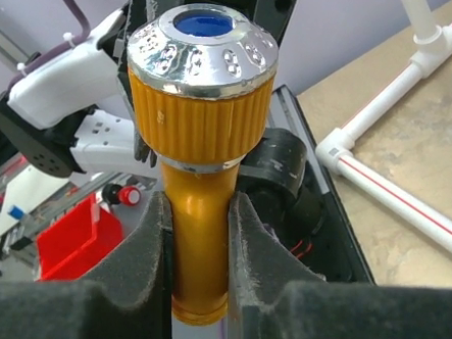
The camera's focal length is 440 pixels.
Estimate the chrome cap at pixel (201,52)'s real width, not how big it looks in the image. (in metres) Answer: 0.036
